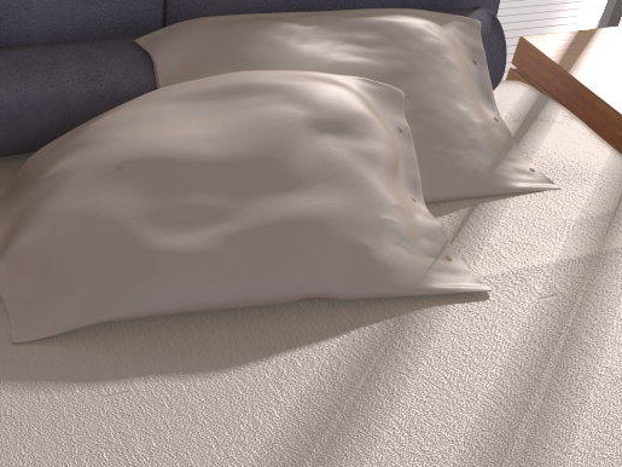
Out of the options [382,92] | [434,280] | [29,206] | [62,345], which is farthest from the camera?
[382,92]

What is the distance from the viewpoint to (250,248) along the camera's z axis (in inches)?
67.4

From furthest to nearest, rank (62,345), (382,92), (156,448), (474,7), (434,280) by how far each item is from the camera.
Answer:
(474,7), (382,92), (434,280), (62,345), (156,448)

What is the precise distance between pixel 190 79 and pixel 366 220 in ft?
1.48

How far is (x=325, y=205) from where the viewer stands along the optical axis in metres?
1.79

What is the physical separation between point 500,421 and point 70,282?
2.26 ft

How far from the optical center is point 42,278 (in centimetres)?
165

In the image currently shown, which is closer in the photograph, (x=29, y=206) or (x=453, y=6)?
(x=29, y=206)

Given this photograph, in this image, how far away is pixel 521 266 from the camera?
77.6 inches

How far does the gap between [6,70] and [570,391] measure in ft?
3.59

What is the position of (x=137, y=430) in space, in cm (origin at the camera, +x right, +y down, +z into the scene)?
(-25, 28, 149)

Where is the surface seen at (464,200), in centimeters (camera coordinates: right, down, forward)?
(30, -6, 212)

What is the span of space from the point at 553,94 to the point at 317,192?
1.11 meters

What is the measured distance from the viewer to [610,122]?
256 cm

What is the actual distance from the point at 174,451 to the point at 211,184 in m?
0.47

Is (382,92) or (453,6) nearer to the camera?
(382,92)

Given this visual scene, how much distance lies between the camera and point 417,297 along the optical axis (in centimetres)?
185

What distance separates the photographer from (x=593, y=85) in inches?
103

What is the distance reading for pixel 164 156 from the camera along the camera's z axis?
1735mm

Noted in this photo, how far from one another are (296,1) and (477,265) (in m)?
0.71

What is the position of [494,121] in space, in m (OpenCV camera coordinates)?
(0.38, -0.23, 2.27)

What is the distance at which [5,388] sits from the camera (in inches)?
59.3
